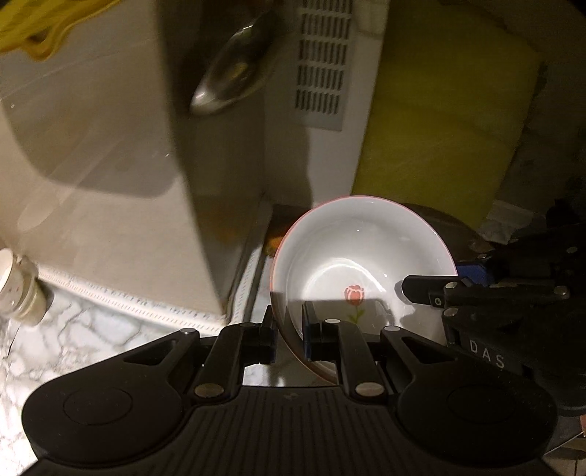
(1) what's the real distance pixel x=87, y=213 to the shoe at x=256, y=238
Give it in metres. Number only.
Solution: no shoe visible
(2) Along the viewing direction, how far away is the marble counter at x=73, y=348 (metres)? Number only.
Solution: 0.326
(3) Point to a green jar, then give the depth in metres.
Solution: not visible
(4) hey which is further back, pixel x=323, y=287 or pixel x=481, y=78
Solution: pixel x=481, y=78
